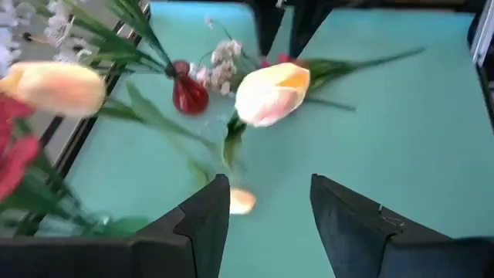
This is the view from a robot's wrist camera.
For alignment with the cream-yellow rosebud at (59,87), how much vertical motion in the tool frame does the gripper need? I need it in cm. Up by 3.7cm.
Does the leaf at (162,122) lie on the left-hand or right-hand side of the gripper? Left.
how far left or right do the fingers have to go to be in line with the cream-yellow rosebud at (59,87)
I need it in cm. Left by 11.1cm.
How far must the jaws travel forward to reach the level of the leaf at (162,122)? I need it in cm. Approximately 37.4cm.
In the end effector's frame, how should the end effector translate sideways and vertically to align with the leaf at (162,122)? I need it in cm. Left by 18.1cm and down by 7.6cm.
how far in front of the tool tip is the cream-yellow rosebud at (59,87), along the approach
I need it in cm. Approximately 3.6cm.
